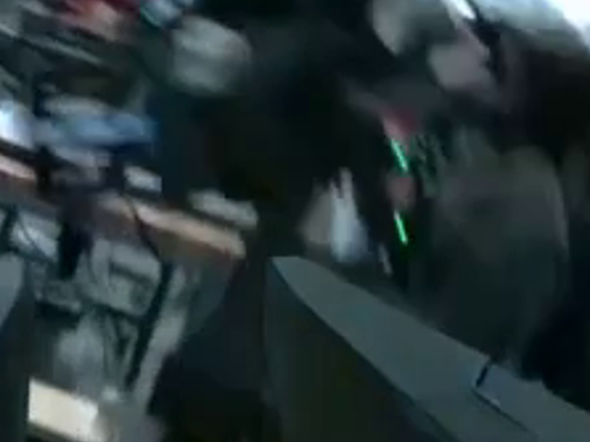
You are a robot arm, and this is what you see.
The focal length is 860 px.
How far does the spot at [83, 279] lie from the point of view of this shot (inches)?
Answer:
114.0 in
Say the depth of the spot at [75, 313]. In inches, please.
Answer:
104.2 in
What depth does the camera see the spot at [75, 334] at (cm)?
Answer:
271.2 cm
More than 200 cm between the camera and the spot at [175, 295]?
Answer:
Yep
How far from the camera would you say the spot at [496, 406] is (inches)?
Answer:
3.0 in
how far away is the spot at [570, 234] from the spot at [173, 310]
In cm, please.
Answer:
129.8 cm
